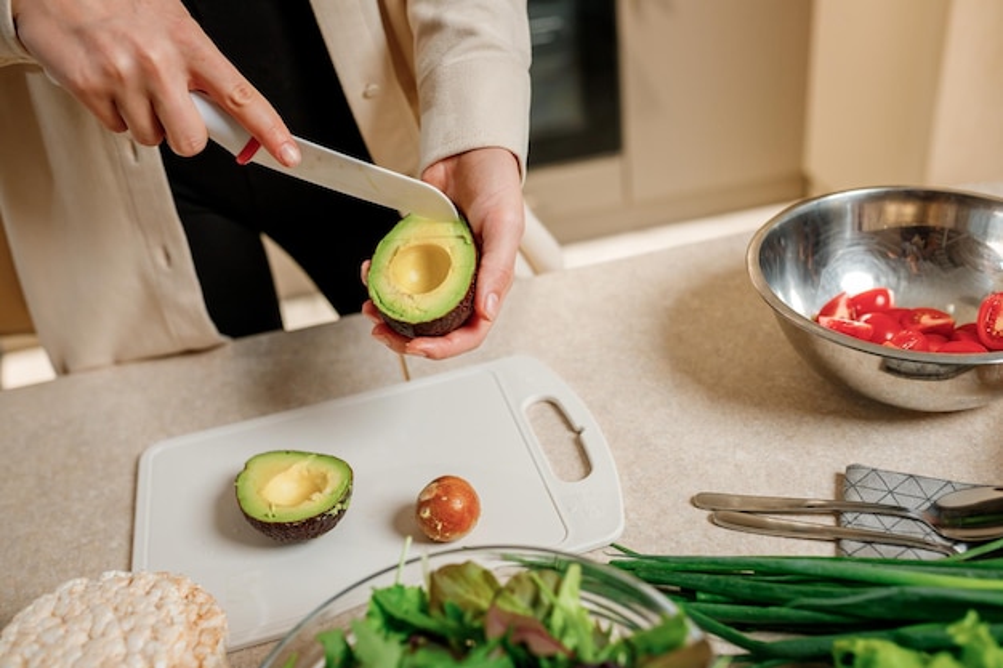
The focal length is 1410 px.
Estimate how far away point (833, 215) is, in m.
1.101
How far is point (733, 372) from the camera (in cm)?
107.2
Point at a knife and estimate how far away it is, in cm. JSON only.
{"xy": [332, 169], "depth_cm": 96.8}
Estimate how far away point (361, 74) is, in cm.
114.6
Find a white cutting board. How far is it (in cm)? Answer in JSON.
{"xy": [383, 490], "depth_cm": 99.1}
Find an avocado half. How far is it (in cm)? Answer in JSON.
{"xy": [425, 276], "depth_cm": 100.5}
